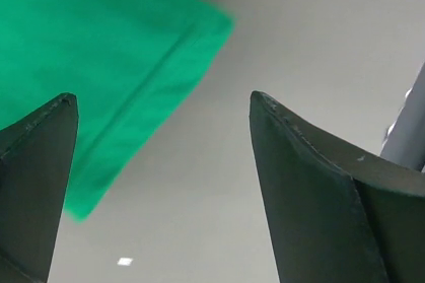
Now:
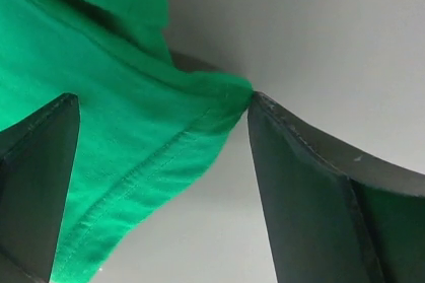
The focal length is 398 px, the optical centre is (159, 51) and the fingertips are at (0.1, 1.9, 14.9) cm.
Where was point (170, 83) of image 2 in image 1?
out of view
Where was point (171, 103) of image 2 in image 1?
[164, 18]
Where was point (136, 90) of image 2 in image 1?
[135, 9]
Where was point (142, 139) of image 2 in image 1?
[140, 61]
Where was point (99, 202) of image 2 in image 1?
[103, 134]
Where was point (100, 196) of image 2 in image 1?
[104, 128]
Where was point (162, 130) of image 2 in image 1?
[157, 49]
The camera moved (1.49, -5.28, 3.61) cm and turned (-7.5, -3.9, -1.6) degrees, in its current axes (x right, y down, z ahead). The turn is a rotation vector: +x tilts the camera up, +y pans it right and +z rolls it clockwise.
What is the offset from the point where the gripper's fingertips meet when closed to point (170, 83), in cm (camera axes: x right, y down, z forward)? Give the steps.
Same point in image 1: out of view, so can't triangulate
Depth ≈ 13.7 cm
Right of the camera = (x − centre x) × depth / focal length = (170 − 159) × 13.7 / 398 = 0.4 cm
Down from the camera = (y − centre y) × depth / focal length = (83 − 51) × 13.7 / 398 = 1.1 cm
Offset = (right, down, depth) − fingertips = (0.4, 1.1, 13.7) − (0.1, 1.9, 14.9) = (0.3, -0.8, -1.2) cm
Between the fingers? maybe
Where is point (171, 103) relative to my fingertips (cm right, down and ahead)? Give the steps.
Same point in image 1: (164, 18)
Lens distortion: small
Without the rotation = (164, 18) rotated by (7.5, 3.9, 1.6) degrees = (193, -35)
Shift in y = -35 − 103 = -138 px
Pixels from centre = -35 − 51 = -86 px
Depth = (focal length × move down − pixels from centre × move ahead) / shift = (398 × (-5.28) − (-86) × 3.61) / (-138) = (-2101.44 − (-310.46)) / (-138) = -1790.98 / (-138) = 13.0 cm
Right of the camera = (x − centre x) × depth / focal length = (171 − 159) × 13.0 / 398 = 0.4 cm
Down from the camera = (y − centre y) × depth / focal length = (103 − 51) × 13.0 / 398 = 1.7 cm
Offset = (right, down, depth) − fingertips = (0.4, 1.7, 13.0) − (0.1, 1.9, 14.9) = (0.3, -0.2, -1.9) cm
Between the fingers? maybe
